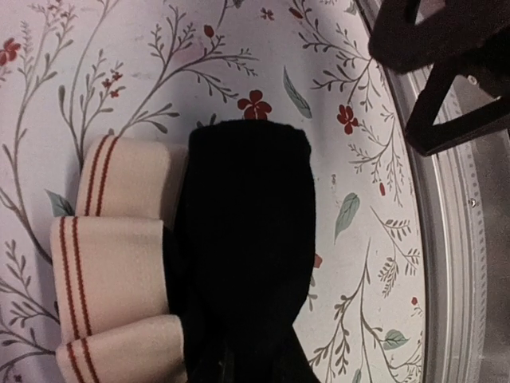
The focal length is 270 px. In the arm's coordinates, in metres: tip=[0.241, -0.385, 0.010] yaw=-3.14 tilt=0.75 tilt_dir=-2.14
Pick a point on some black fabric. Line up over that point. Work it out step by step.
Black fabric: pixel (245, 223)
Spot straight below the gripper: (239, 316)
Error right in the image ~ -0.013 m, after correcting for the viewing angle (in raw pixels, the point is right of the landing spot)
Error up in the image ~ 0.038 m
Image right, in the arm's axes = (cos(yaw), sin(yaw)) = (cos(-3.14), sin(-3.14)) = (-1.000, -0.002)
Image up, in the arm's axes = (-sin(yaw), cos(yaw)) = (0.002, -1.000)
Move = error right * image right + error up * image up = -0.013 * (-1.000, -0.002) + 0.038 * (0.002, -1.000) = (0.013, -0.038) m
New position = tip + move = (0.241, -0.385) + (0.013, -0.038) = (0.254, -0.423) m
Distance to move = sqrt(0.013**2 + (-0.038)**2) = 0.040 m
Lined up to begin with (within 0.02 m)? 0.040 >= 0.02, so no
